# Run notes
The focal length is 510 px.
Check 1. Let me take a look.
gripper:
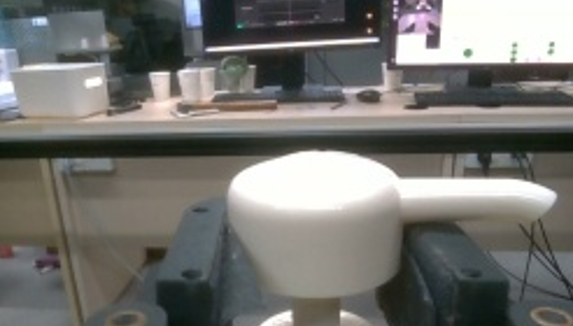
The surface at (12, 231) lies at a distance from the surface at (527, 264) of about 1.6 metres.
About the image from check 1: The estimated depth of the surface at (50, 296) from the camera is 1.9 metres.
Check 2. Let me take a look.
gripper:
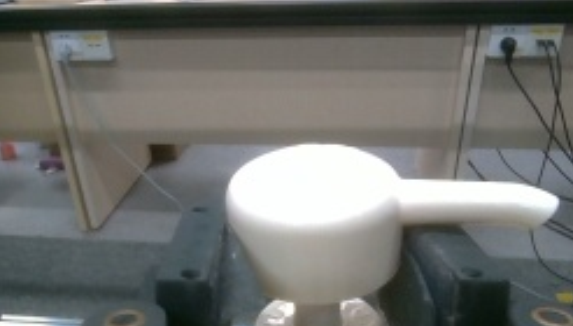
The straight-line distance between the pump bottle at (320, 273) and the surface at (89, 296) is 1.5 metres.
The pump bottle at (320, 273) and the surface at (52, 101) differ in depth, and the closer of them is the pump bottle at (320, 273).
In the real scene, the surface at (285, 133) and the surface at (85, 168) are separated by 0.7 metres, point to point.
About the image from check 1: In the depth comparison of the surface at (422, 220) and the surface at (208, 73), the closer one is the surface at (422, 220).
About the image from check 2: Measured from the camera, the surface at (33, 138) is 1.6 metres away.
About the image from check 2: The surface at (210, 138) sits 1.5 metres from the camera.
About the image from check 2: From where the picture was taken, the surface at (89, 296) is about 1.4 metres away.
